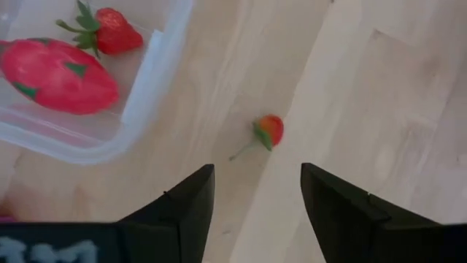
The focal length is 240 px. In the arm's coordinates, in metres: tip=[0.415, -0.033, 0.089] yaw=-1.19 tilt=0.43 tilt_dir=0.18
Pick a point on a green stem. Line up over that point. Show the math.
Green stem: pixel (252, 145)
Where the gripper would land: (237, 160)
Gap right in the picture ≈ 0.013 m
Gap up in the picture ≈ 0.014 m
Picture right, in the arm's axes = (cos(yaw), sin(yaw)) = (cos(-1.19), sin(-1.19)) = (0.372, -0.928)
Picture up, in the arm's axes = (-sin(yaw), cos(yaw)) = (0.928, 0.372)
Move = gap right × picture right + gap up × picture up = 0.013 × (0.372, -0.928) + 0.014 × (0.928, 0.372) = (0.018, -0.007) m
Target = tip + move = (0.415, -0.033) + (0.018, -0.007) = (0.433, -0.040) m
Length of the move = √(0.018² + (-0.007)²) = 0.019 m
Lined up to begin with (within 0.02 m)? 0.019 < 0.02, so yes
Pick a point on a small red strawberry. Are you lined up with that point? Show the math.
Small red strawberry: pixel (268, 125)
Where the gripper would land: (237, 160)
Gap right in the picture ≈ 0.025 m
Gap up in the picture ≈ 0.030 m
Picture right, in the arm's axes = (cos(yaw), sin(yaw)) = (cos(-1.19), sin(-1.19)) = (0.372, -0.928)
Picture up, in the arm's axes = (-sin(yaw), cos(yaw)) = (0.928, 0.372)
Move = gap right × picture right + gap up × picture up = 0.025 × (0.372, -0.928) + 0.030 × (0.928, 0.372) = (0.037, -0.012) m
Target = tip + move = (0.415, -0.033) + (0.037, -0.012) = (0.452, -0.045) m
Length of the move = √(0.037² + (-0.012)²) = 0.039 m
Lined up (within 0.02 m)? 0.039 ≥ 0.02, so no
